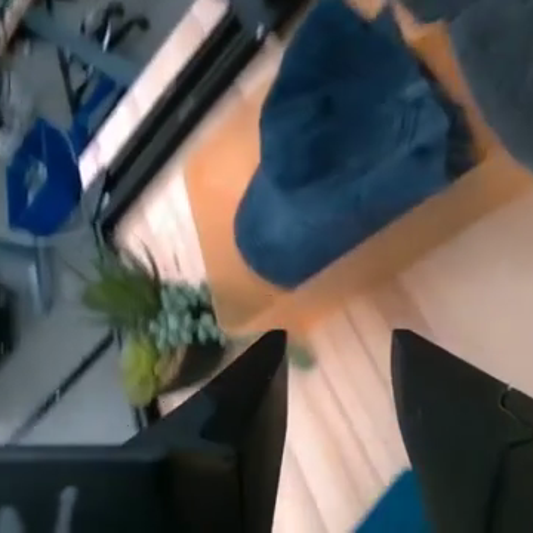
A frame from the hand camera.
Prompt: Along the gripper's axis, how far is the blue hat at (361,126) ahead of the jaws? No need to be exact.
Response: approximately 0.24 m

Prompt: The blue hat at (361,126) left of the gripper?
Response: no

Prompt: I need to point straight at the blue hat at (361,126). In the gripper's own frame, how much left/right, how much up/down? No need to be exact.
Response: right: 0.03 m; up: 0.04 m

